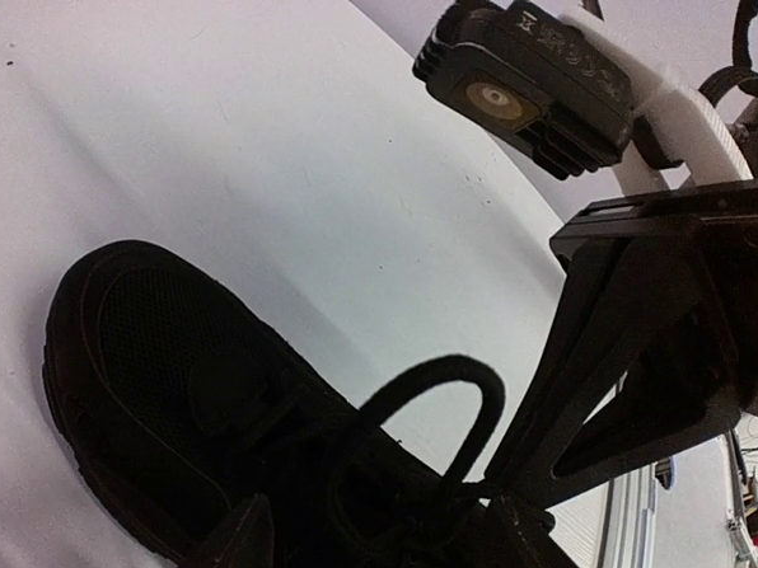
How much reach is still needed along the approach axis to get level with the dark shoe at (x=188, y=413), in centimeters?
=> Approximately 2.5 centimetres.
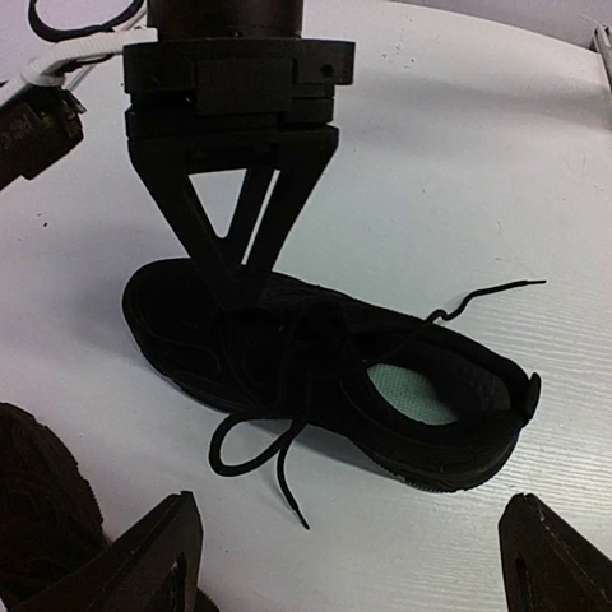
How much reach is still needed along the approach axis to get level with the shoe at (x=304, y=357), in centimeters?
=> Approximately 11.6 centimetres.
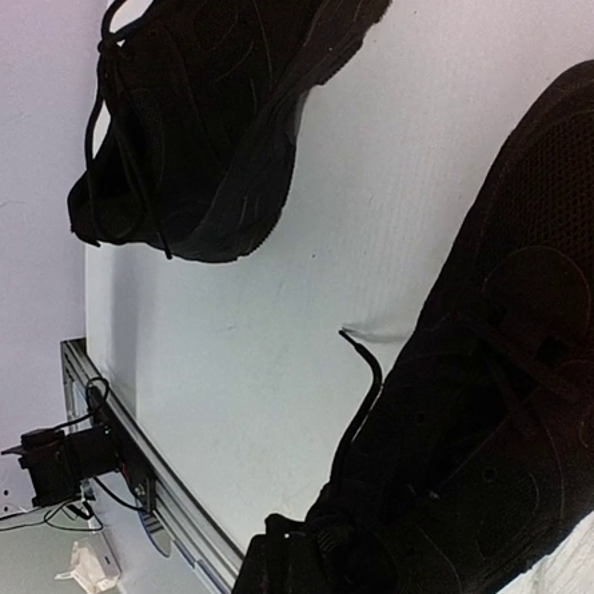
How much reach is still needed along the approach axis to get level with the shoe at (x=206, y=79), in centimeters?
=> Approximately 15.6 centimetres.
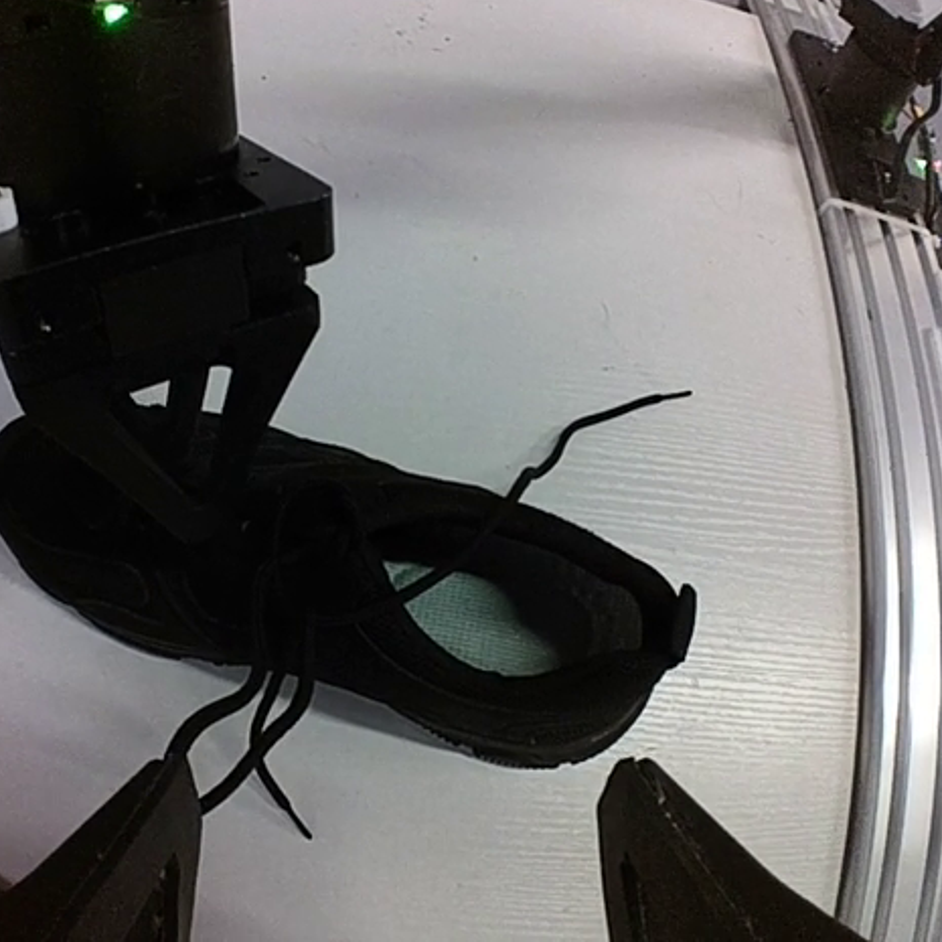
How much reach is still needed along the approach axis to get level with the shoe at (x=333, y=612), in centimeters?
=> Approximately 9.1 centimetres.
